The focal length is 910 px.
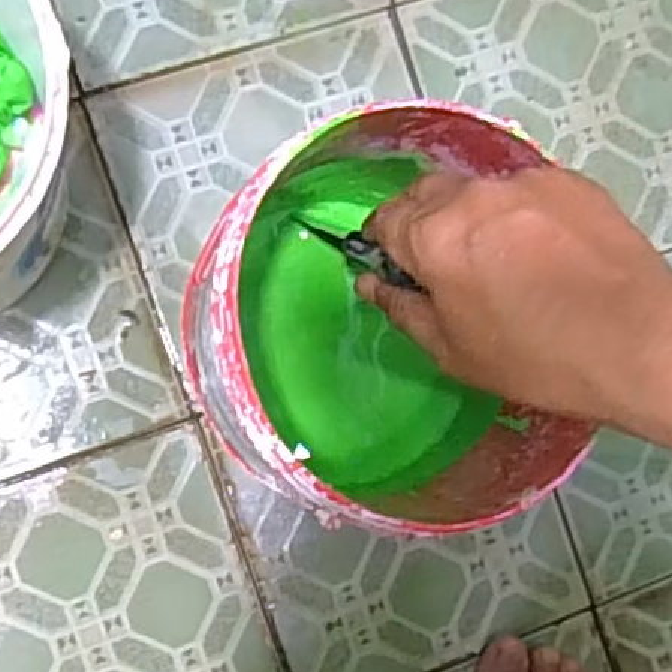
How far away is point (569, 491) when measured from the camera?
602 millimetres

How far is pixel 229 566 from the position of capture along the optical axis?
54.8 cm

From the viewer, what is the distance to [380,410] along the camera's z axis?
21.69 inches

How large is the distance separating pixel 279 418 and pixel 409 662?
0.588 feet

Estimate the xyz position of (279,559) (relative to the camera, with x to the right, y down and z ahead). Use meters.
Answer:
(-0.035, 0.138, 0.553)

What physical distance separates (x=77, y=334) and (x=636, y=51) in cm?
41.5

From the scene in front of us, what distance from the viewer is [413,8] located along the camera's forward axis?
607mm

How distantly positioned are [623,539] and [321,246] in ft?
0.91

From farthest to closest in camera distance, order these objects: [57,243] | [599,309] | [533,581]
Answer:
[533,581] → [57,243] → [599,309]

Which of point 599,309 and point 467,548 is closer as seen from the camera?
point 599,309

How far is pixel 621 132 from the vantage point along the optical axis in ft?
2.09

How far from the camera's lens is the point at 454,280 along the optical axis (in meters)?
0.33

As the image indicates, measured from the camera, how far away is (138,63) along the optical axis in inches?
22.07

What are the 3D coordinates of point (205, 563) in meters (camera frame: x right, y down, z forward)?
(-0.080, 0.139, 0.545)

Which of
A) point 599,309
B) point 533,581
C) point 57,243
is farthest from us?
point 533,581

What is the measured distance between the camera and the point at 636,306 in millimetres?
309

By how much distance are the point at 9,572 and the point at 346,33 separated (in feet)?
1.29

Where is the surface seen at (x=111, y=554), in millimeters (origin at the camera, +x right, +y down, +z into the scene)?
(-134, 131, 531)

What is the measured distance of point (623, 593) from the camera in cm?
60.9

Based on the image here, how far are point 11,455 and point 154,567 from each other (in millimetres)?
109

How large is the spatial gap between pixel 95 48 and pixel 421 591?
0.39 metres

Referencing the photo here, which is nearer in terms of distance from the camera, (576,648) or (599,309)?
(599,309)
